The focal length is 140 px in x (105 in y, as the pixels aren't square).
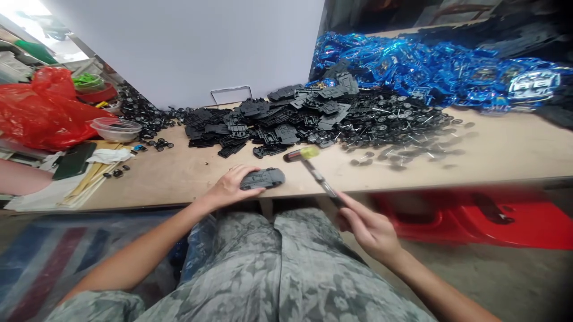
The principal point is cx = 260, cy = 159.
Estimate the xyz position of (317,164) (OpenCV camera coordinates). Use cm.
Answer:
(15.9, 1.7, 38.9)

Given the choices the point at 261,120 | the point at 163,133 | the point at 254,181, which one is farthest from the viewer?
the point at 163,133

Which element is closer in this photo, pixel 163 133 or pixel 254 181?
pixel 254 181

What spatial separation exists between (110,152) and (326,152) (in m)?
0.674

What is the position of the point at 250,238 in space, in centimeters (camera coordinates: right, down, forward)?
(-2.4, 23.4, 31.3)

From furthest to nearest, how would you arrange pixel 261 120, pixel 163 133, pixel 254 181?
1. pixel 163 133
2. pixel 261 120
3. pixel 254 181

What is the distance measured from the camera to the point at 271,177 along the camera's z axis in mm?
348

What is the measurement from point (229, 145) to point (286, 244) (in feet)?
1.147

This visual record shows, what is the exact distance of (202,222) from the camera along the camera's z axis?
623mm

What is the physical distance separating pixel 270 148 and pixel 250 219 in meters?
0.299

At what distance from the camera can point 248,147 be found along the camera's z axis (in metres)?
0.436

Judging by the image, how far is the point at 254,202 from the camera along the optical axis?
521mm

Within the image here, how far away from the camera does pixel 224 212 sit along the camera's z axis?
421 mm

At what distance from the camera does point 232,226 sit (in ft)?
1.374

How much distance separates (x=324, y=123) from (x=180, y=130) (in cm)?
50.7

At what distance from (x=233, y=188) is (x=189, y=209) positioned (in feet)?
0.332

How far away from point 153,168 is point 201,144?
0.582 ft

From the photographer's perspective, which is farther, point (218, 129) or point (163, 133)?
point (163, 133)

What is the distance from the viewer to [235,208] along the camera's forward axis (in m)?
0.431

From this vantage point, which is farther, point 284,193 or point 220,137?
point 220,137

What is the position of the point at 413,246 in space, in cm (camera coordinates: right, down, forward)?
(94.3, 70.8, 86.0)

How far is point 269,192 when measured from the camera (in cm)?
34.0

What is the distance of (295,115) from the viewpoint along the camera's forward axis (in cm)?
44.2
